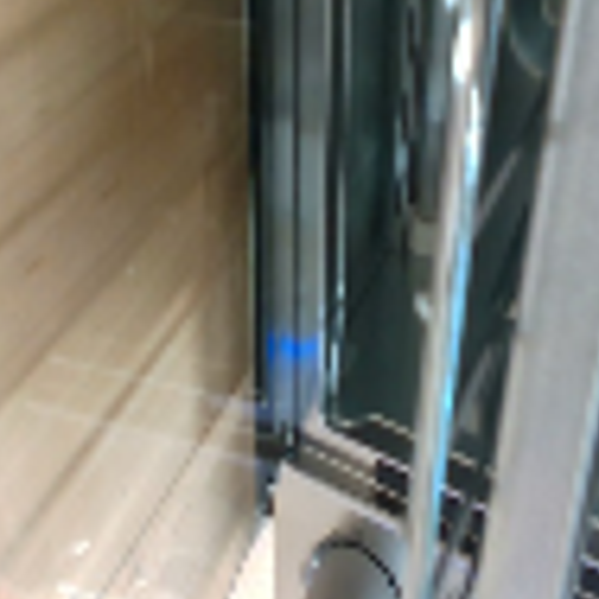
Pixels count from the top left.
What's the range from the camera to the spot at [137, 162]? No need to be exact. About 19 cm.
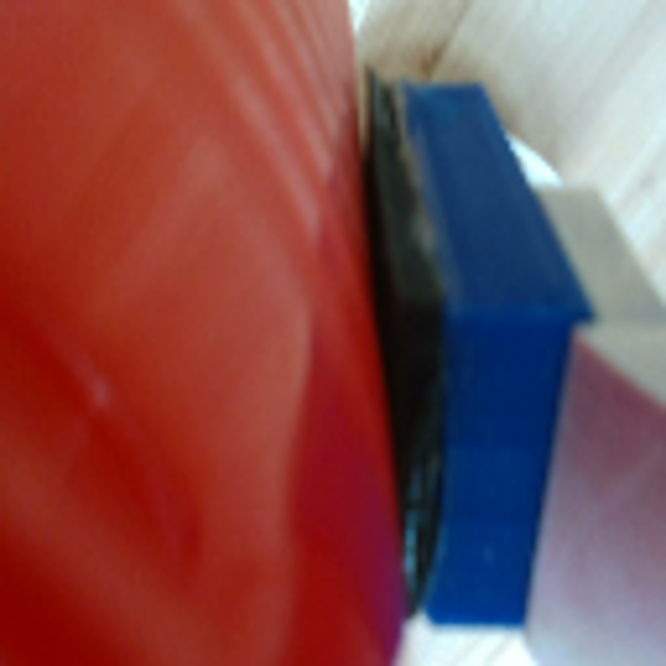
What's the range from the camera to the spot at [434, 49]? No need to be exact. About 27 cm.
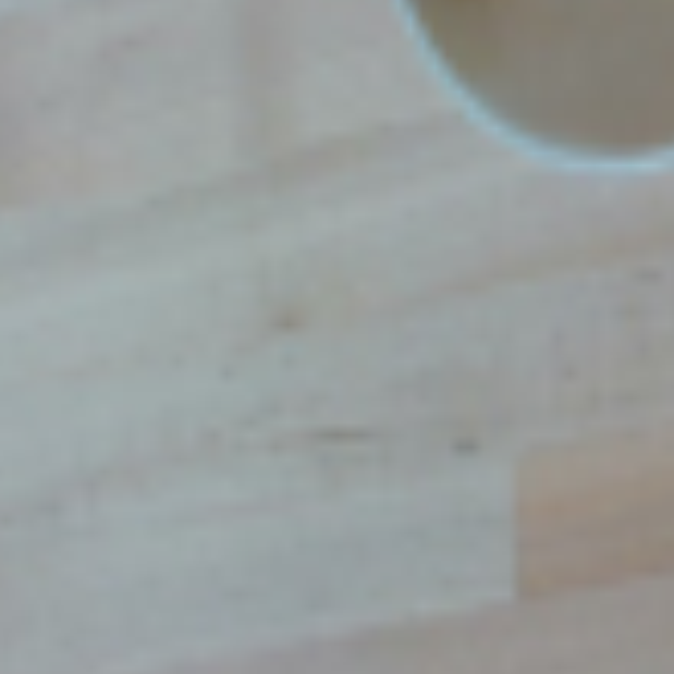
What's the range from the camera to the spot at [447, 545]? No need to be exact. About 40 cm.
